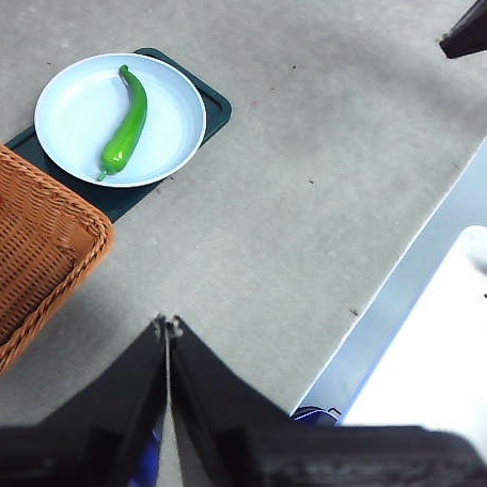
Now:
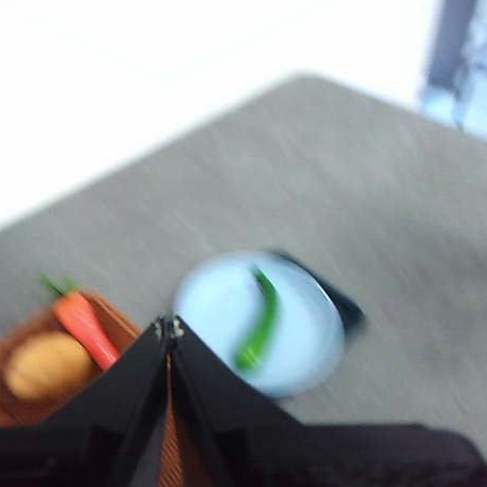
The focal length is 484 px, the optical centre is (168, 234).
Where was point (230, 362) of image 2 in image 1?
[97, 166]
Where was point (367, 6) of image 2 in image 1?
out of view
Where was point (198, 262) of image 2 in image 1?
[57, 62]
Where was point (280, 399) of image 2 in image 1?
[149, 196]
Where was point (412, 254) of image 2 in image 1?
[282, 44]
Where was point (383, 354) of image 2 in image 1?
[249, 144]
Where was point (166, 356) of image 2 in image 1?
on the gripper
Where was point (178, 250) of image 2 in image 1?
[33, 50]
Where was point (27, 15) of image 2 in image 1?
out of view
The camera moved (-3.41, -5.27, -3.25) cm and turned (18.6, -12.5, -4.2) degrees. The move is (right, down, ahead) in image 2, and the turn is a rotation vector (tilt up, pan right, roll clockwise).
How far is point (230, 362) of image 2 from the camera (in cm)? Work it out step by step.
Same point in image 1: (97, 166)
Lens distortion: small
Corrected for the turn = (97, 166) rotated by (-18.6, 12.5, 4.2) degrees = (203, 324)
Shift in y = 324 - 362 = -38 px
Pixels from centre = 324 - 234 = 90 px
Depth = (focal length × move down - pixels from centre × move ahead) / shift = (484 × (-5.27) - 90 × (-3.25)) / (-38) = (-2550.68 - (-292.5)) / (-38) = -2258.18 / (-38) = 59.4 cm
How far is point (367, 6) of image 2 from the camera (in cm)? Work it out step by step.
Same point in image 1: out of view, so can't triangulate
Estimated depth ≈ 118.0 cm
